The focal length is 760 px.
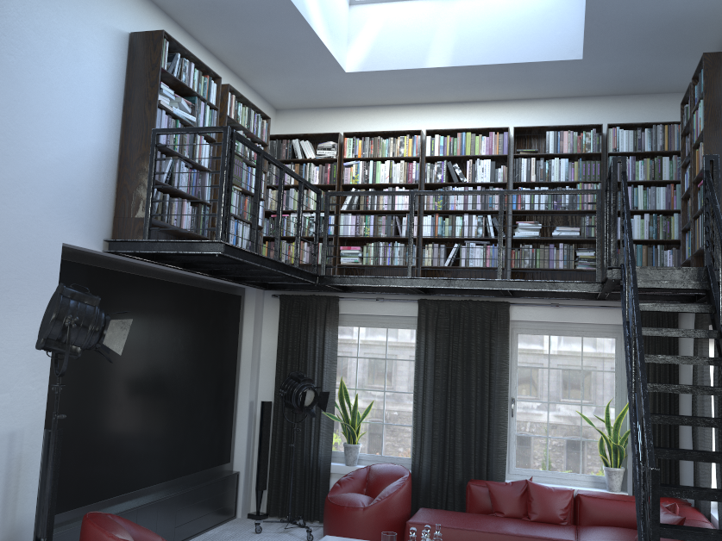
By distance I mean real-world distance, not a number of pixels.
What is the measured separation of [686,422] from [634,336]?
555 millimetres

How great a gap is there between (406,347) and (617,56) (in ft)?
11.7

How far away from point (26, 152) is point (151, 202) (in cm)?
101

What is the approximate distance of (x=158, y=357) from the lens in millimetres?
6562

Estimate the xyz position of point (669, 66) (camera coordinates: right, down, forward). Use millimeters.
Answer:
(2811, -1860, 7018)

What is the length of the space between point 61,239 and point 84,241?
250mm

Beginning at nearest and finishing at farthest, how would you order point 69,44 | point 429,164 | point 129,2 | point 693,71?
1. point 69,44
2. point 129,2
3. point 693,71
4. point 429,164

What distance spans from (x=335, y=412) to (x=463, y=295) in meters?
1.91

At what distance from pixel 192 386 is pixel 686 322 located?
15.5 feet

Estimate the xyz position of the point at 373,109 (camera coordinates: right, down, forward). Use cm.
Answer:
(13, -179, 848)

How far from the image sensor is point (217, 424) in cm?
774

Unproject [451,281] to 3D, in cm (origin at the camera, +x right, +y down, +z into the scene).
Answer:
(84, 10, 711)

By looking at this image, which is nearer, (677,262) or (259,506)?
(677,262)

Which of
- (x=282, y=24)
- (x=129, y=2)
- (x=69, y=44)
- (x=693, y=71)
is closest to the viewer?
(x=69, y=44)

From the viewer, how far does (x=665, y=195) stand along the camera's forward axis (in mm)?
7350

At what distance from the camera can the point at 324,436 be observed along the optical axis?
8071 mm

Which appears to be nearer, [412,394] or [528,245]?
[528,245]

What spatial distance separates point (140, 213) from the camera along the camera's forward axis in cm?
557

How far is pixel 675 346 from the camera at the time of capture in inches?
289

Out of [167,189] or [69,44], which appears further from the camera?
[167,189]

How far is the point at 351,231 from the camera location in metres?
8.11

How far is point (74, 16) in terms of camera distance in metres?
5.13

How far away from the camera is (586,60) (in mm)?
6953
